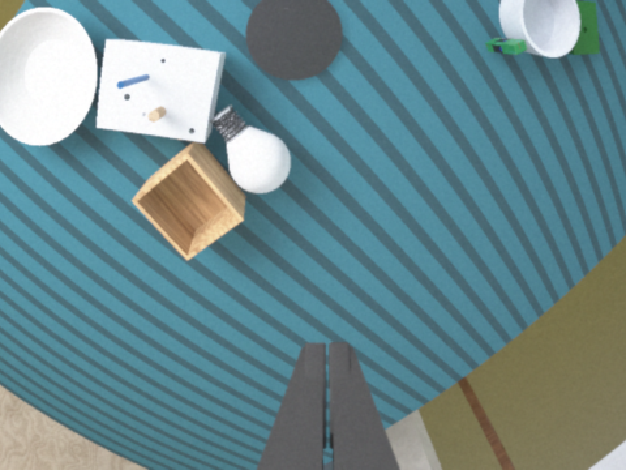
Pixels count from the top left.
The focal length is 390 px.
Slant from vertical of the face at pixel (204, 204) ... 90°
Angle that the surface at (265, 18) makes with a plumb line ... 90°
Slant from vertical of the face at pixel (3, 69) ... 38°
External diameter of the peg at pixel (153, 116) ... 10 mm
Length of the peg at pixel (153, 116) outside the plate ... 24 mm
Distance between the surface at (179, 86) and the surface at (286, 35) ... 110 mm
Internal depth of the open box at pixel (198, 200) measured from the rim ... 55 mm
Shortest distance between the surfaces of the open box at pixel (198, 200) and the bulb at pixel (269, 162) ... 10 mm
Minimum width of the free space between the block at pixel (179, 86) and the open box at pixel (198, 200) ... 8 mm
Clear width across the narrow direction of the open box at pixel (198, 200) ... 63 mm
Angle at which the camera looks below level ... 62°
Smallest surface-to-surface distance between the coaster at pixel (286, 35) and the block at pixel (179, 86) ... 21 mm
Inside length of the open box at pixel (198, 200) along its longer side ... 71 mm
